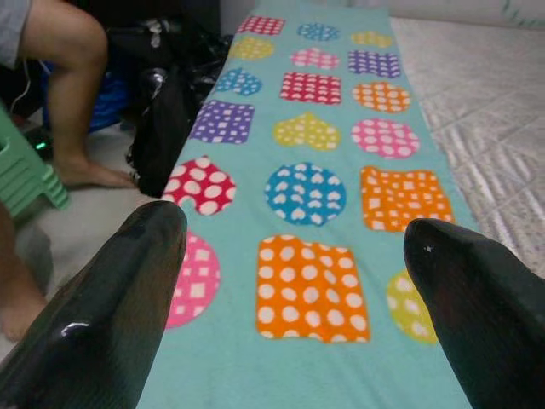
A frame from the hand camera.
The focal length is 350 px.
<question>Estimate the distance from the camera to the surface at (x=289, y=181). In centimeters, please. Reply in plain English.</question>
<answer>The distance between the lens and the surface at (x=289, y=181) is 54.2cm.</answer>
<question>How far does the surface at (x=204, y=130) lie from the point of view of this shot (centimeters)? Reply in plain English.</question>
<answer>The photo places the surface at (x=204, y=130) at a depth of 62.0cm.</answer>
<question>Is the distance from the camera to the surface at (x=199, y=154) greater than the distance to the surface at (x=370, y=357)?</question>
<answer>Yes.</answer>
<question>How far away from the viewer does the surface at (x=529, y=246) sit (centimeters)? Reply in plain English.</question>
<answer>The depth of the surface at (x=529, y=246) is 48.2cm.</answer>
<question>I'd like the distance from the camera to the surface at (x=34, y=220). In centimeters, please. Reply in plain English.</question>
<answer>From the viewpoint of this photo, the surface at (x=34, y=220) is 97.1cm away.</answer>
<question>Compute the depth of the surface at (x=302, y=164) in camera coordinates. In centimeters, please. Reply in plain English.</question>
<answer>The camera is separated from the surface at (x=302, y=164) by 57.1cm.</answer>
